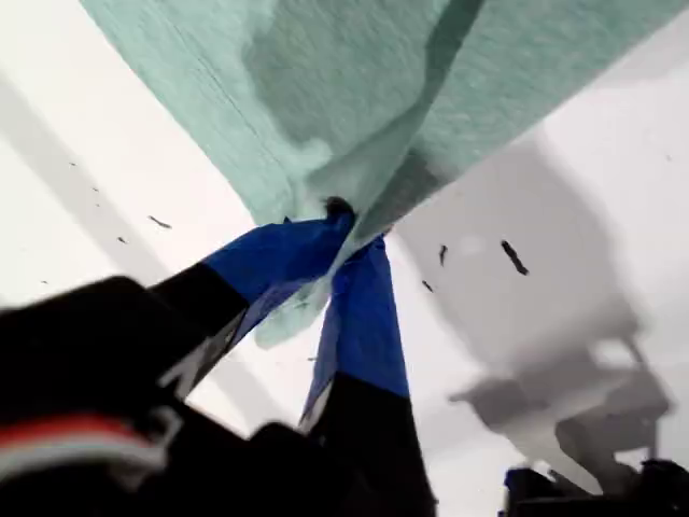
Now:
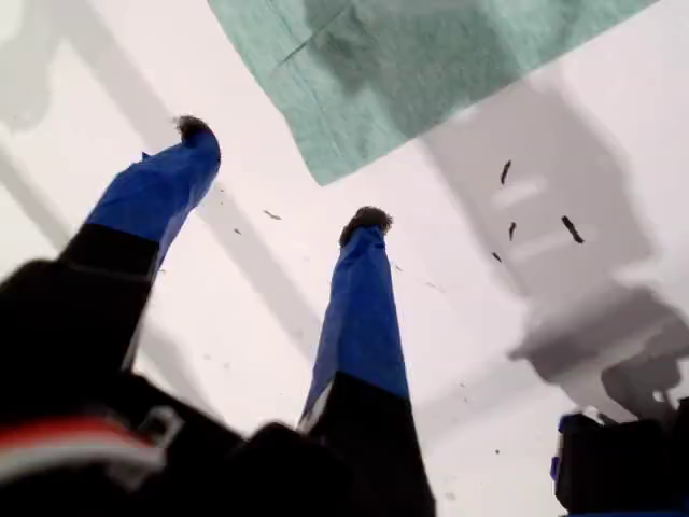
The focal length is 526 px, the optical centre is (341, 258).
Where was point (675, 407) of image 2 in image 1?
[637, 470]
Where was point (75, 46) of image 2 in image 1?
out of view
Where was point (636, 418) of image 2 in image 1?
[593, 477]
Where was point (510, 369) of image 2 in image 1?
[450, 414]
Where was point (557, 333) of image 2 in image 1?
[501, 378]
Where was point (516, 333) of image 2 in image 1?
[453, 375]
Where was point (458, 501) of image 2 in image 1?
out of view
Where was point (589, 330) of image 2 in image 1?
[539, 377]
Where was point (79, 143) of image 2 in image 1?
out of view
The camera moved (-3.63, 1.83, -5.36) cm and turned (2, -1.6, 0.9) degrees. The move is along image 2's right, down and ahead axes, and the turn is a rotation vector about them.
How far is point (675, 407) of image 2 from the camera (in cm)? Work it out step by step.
Same point in image 1: (637, 470)
Lens distortion: small
With the camera's turn undone = (637, 470) rotated by (-2, 1.6, -0.9) degrees = (665, 490)
Disparity in y = 490 - 407 = 83 px
Pixels from centre = 490 - 258 = 232 px
Depth = (focal length × move down - pixels from centre × move ahead) / disparity = (526 × 1.83 - 232 × (-5.36)) / 83 = (962.58 - (-1243.52)) / 83 = 2206.1 / 83 = 26.6 cm
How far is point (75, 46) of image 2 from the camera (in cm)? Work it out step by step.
Same point in image 1: out of view, so can't triangulate
Depth by eye ≈ 27.5 cm
